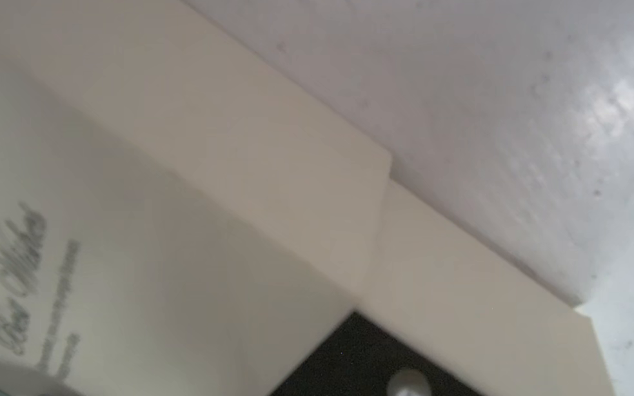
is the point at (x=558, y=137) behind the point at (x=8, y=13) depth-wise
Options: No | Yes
Yes
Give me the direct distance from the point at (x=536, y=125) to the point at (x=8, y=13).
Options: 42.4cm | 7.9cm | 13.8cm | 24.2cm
7.9cm
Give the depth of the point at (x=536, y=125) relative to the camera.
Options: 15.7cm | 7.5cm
7.5cm
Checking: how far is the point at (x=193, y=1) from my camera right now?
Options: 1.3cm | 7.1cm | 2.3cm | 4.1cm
7.1cm
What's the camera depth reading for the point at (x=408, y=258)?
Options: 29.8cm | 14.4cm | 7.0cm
7.0cm
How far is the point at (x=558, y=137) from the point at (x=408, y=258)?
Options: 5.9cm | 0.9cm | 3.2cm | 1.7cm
3.2cm
